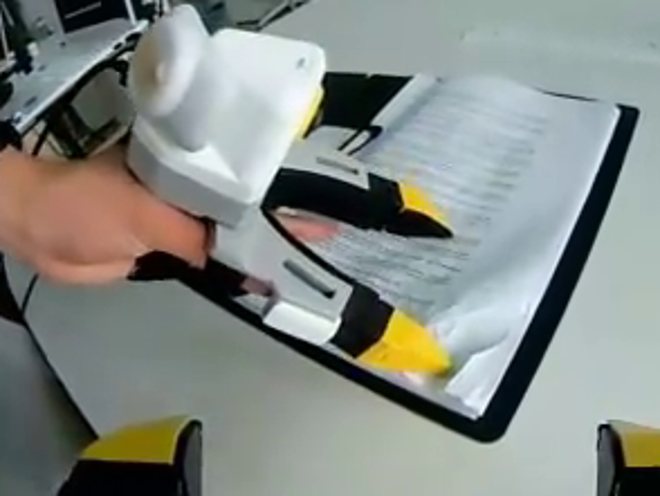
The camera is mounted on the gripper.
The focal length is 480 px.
Let me know the depth of pixel <185, 449>. Tell me briefly. About 0.082 m.
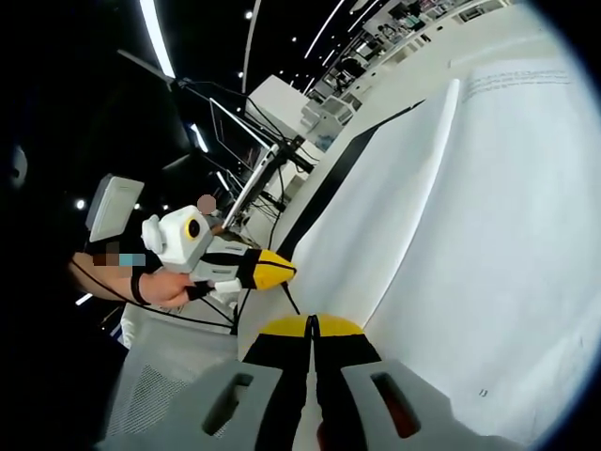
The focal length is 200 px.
Let me know the depth of pixel <170, 357>. Tell me briefly. About 0.191 m.
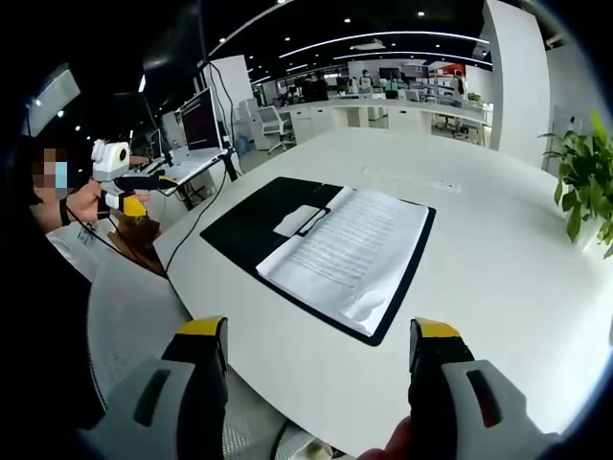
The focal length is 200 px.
Let me know the depth of pixel <439, 95>. Tell me briefly. About 2.916 m.
